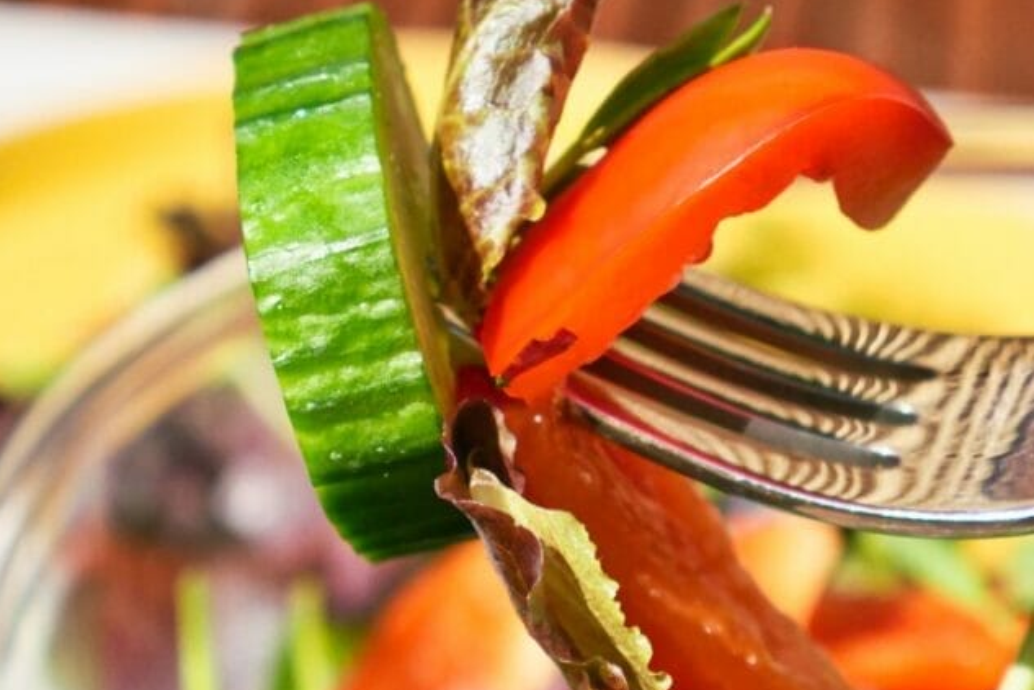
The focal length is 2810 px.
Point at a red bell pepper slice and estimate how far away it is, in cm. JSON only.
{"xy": [711, 633], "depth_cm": 22.1}
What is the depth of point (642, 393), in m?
0.22
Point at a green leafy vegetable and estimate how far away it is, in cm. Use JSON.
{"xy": [520, 35], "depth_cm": 20.9}
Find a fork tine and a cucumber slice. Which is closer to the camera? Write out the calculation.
Fork tine: at (734, 411), depth ≈ 22.7 cm
Cucumber slice: at (345, 272), depth ≈ 20.3 cm
Depths: 20.3 < 22.7
Answer: cucumber slice
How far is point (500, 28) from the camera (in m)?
0.21
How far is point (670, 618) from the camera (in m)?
0.22
